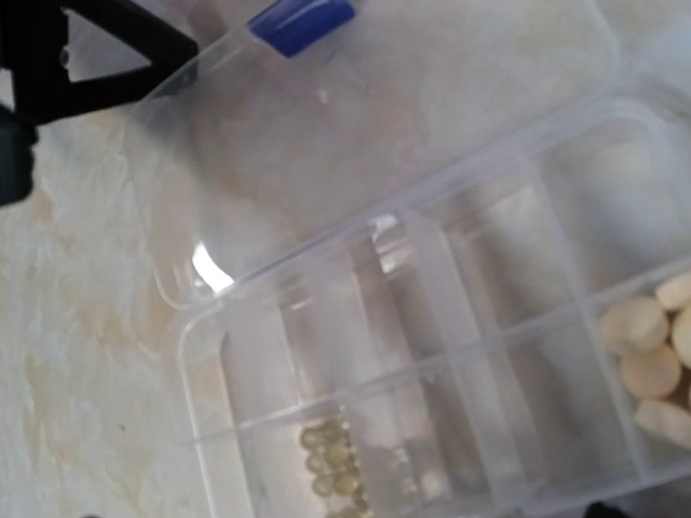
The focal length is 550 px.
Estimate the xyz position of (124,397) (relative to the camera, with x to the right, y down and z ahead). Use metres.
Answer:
(-0.073, 0.047, 0.177)

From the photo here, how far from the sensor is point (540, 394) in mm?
107

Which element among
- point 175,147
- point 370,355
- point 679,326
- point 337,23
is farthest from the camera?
point 175,147

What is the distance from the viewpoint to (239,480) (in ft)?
0.476

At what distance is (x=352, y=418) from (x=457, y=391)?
2.8 cm

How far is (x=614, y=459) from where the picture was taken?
9.7cm

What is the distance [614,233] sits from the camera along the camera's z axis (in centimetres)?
10.4

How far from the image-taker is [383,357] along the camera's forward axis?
128 mm

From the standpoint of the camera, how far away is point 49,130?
0.799 ft

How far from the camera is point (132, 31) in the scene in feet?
0.543

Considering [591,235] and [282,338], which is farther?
[282,338]

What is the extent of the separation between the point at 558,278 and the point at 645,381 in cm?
2.7

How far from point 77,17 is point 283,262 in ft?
0.658

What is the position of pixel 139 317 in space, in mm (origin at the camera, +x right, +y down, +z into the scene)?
(-68, 20, 179)

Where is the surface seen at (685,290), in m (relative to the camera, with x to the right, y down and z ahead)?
(0.066, 0.006, 0.095)

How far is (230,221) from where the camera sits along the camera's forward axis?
16.3 cm

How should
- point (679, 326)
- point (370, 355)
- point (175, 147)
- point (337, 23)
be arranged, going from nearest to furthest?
1. point (679, 326)
2. point (370, 355)
3. point (337, 23)
4. point (175, 147)

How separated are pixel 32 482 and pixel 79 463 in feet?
0.131

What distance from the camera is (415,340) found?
0.124m

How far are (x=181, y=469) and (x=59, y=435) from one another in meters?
0.074

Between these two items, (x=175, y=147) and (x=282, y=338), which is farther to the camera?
(x=175, y=147)

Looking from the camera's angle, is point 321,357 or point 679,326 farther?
point 321,357

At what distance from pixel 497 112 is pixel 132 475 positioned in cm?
15.7
